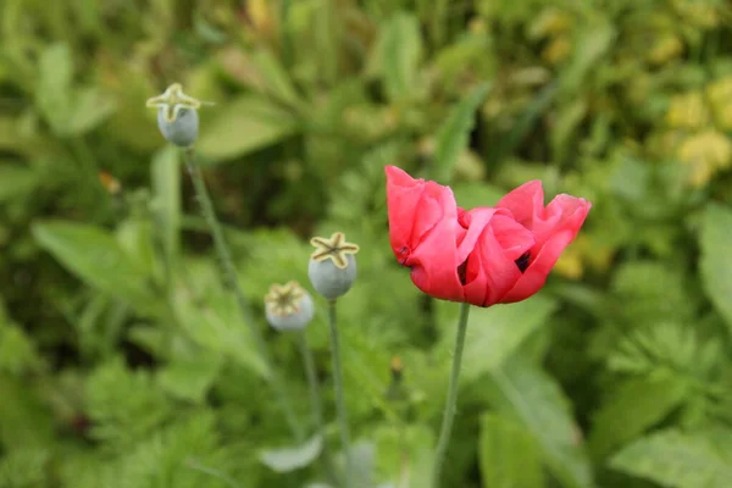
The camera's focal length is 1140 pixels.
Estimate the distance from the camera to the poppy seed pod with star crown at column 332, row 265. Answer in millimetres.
400 millimetres
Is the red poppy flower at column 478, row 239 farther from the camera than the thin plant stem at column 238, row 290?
Nope
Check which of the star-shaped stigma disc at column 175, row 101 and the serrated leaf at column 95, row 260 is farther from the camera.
The serrated leaf
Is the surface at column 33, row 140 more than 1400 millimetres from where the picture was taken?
Nope
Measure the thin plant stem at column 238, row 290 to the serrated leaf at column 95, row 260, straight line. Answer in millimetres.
230 millimetres
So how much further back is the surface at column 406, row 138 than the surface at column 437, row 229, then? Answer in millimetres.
417 millimetres
